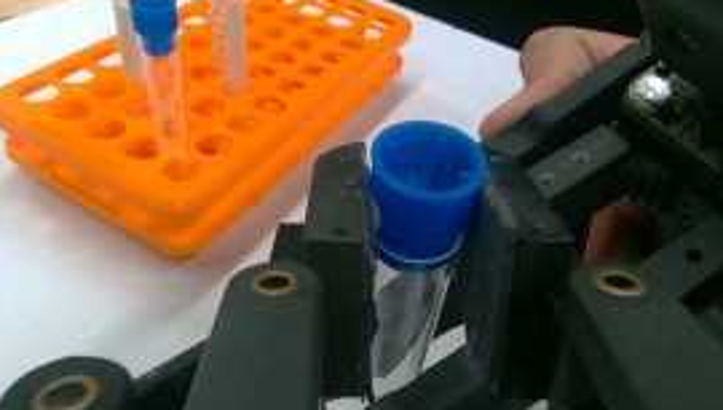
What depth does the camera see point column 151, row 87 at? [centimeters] 21.8
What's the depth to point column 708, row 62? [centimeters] 11.2
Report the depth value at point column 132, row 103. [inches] 11.2
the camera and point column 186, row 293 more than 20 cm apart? yes
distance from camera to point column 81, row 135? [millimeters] 257
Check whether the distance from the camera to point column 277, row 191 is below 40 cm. yes
